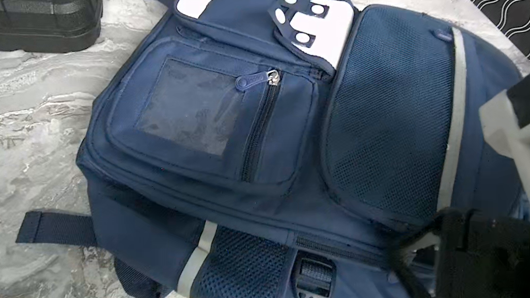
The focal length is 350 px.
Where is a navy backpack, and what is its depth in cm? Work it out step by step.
Pixel: (285, 138)
Opposite edges: (182, 294), (394, 7)
Span in the image = √((394 - 182)² + (294 - 7)²) = 357 px
Physical span ≈ 32.5 cm
Depth = focal length × physical span / span in the image = 350 × 32.5 / 357 = 31.9 cm
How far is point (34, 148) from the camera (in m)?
0.342
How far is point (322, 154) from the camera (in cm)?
28.1
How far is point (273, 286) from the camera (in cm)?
24.4
